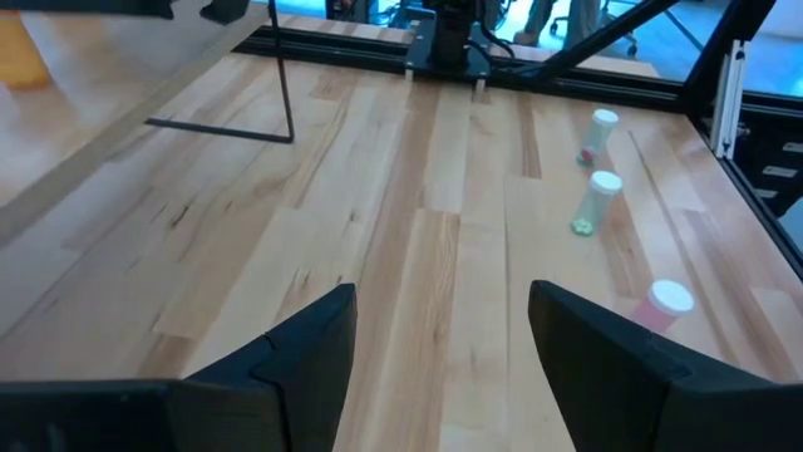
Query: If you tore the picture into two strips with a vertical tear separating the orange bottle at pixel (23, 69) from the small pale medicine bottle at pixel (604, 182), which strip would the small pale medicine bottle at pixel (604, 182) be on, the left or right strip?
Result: right
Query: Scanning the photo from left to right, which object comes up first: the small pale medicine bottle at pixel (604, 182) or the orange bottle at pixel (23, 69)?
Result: the orange bottle
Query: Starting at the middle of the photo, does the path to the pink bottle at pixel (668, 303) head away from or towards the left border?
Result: away from
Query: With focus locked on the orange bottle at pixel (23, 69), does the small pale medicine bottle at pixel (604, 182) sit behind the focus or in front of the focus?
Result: behind the focus
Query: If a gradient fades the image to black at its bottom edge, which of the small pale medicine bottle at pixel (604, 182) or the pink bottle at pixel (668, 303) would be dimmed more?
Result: the pink bottle
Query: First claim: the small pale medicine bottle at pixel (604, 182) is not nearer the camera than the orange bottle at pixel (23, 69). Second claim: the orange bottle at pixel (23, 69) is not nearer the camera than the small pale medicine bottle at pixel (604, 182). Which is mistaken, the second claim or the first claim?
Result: the second claim
